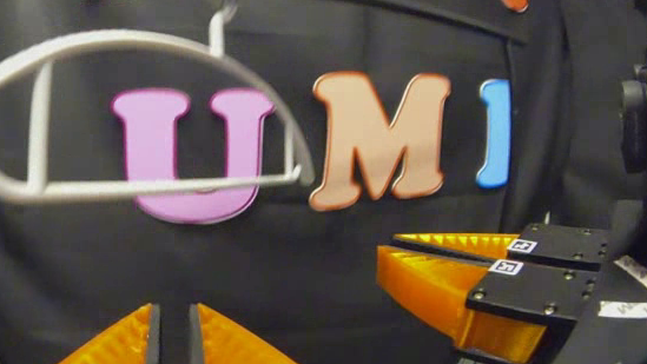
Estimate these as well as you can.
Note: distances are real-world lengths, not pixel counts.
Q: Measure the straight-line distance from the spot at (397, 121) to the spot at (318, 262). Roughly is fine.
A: Roughly 339 mm.
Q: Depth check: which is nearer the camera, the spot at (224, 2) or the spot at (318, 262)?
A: I'd say the spot at (224, 2).
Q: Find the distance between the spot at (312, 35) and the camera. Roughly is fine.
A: The spot at (312, 35) sits about 680 mm away.
